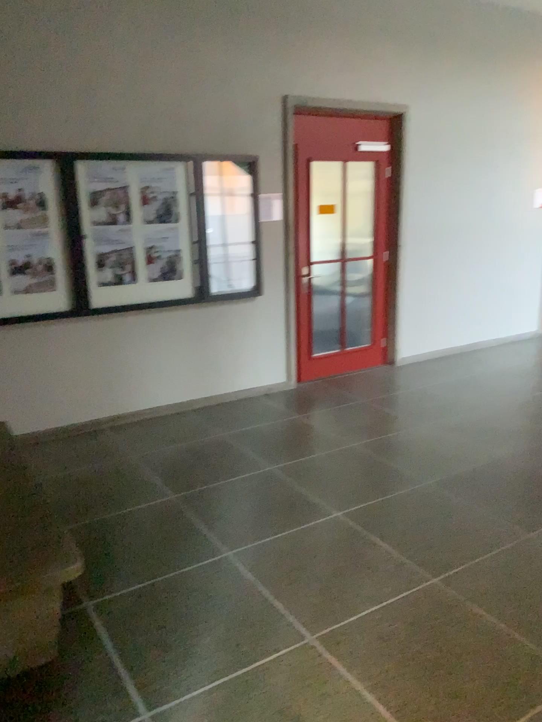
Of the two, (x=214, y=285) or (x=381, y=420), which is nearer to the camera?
(x=381, y=420)

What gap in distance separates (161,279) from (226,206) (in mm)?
796

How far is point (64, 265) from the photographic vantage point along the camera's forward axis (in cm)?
423

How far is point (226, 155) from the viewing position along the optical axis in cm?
472

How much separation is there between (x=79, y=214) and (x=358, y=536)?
285 cm

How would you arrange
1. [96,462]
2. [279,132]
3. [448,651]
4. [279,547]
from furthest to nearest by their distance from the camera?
[279,132] > [96,462] > [279,547] > [448,651]

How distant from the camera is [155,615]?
247cm

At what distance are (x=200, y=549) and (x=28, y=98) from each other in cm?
305

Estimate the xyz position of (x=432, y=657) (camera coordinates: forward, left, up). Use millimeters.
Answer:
(2205, -594, -1116)

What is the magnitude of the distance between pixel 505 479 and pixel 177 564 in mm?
2004

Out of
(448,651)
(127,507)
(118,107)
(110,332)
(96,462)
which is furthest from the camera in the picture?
(110,332)

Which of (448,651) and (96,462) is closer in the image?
(448,651)

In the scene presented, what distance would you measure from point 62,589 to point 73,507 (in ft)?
3.55

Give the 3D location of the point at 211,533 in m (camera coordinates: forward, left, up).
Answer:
(3.08, 0.30, -0.92)

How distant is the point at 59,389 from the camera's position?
4.41m

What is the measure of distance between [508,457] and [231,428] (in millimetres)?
1937

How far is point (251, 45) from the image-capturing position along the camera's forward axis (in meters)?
4.65

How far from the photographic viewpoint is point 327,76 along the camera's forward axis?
4973 millimetres

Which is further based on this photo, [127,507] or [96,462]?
[96,462]

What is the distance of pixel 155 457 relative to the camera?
4.02 m

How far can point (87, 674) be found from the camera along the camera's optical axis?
2174mm

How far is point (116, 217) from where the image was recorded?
438cm

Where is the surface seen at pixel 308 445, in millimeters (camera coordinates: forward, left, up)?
(4176, -263, -643)
